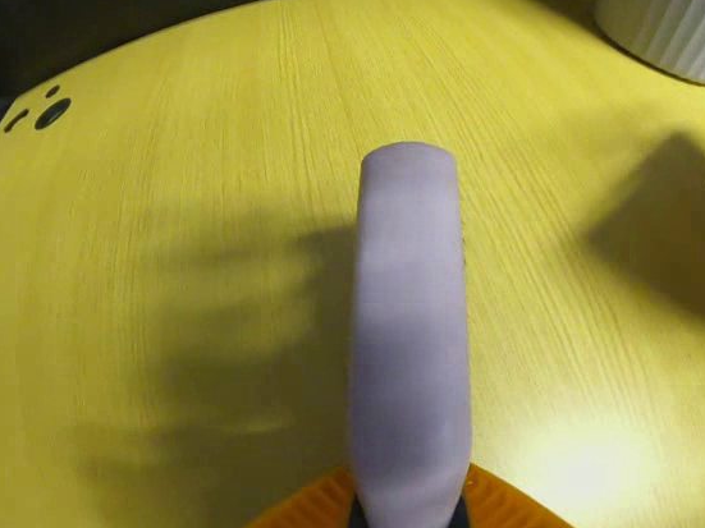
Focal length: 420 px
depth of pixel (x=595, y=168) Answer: 21.3 centimetres
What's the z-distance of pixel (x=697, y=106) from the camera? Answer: 23.3 centimetres
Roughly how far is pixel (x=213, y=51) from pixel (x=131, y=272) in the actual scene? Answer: 22.8 centimetres
